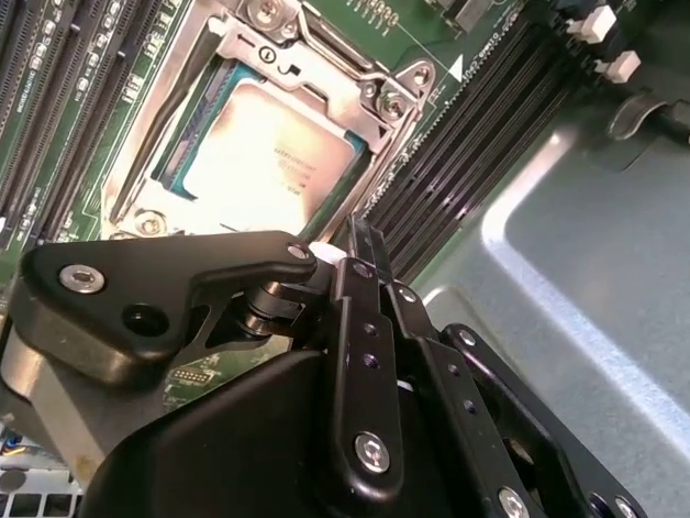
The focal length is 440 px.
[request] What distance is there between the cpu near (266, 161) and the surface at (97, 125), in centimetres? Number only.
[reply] 4.6
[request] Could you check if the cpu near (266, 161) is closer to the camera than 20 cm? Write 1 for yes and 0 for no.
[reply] 1
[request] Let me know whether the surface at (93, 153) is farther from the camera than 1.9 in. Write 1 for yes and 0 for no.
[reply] 1
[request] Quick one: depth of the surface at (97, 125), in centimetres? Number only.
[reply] 11.5
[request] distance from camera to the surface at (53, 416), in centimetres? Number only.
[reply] 6.3
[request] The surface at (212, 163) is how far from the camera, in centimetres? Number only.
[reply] 12.5
